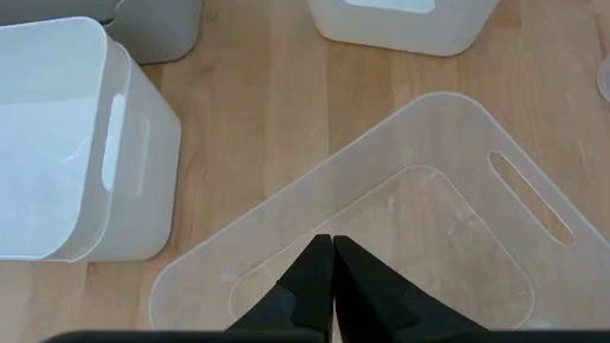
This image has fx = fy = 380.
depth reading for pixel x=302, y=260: 0.09 metres.
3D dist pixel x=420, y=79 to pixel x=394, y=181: 0.08 metres.
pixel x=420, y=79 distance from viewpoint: 0.29 metres.
